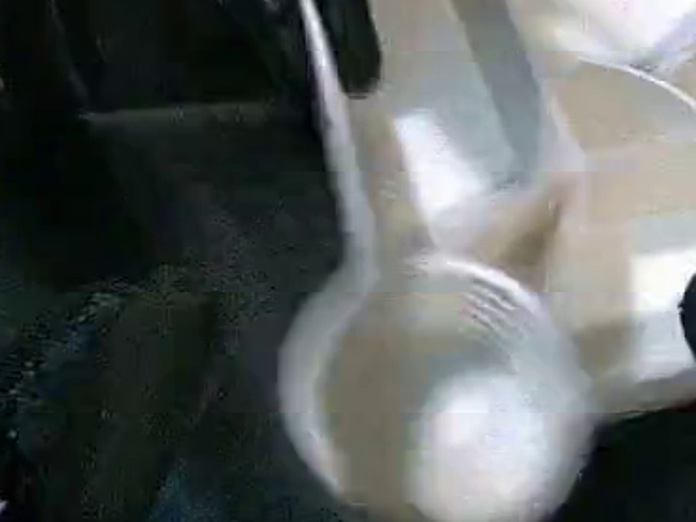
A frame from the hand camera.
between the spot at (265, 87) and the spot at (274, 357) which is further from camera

The spot at (265, 87).

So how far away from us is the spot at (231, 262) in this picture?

18.5 cm.

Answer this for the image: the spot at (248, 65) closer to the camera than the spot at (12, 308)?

No.

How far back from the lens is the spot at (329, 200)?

19.5 cm.

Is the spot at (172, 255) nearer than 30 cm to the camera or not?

Yes.

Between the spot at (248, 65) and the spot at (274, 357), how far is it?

9.1 cm.

